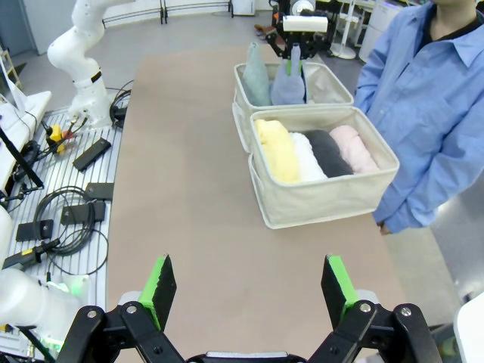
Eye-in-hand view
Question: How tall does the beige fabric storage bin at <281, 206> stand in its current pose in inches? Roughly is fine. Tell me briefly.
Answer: It stands 5 in high.

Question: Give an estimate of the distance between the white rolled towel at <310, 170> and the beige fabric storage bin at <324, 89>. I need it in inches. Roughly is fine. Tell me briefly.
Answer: Just about 14 in.

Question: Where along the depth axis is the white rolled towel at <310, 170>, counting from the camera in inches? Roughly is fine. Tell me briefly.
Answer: 22 in.

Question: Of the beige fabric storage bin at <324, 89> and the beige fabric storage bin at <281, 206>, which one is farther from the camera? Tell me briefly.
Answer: The beige fabric storage bin at <324, 89> is further away.

